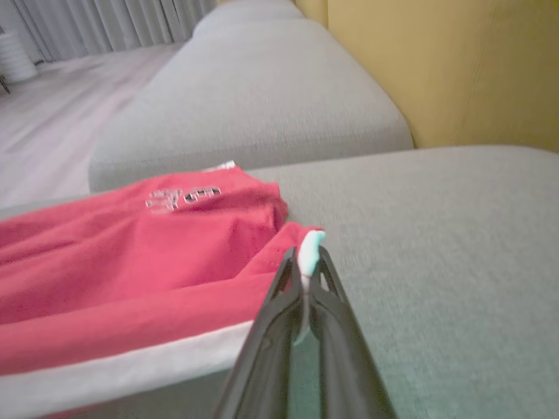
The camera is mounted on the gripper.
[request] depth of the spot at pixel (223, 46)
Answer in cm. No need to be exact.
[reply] about 84 centimeters
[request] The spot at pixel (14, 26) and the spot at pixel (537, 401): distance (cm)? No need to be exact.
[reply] about 412 centimeters
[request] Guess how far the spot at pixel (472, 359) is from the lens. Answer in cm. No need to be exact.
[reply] about 13 centimeters
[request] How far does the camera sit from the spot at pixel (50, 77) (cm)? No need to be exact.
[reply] about 256 centimeters
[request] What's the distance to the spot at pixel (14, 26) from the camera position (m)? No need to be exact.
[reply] about 2.81 meters
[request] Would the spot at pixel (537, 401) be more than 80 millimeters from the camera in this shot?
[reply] yes
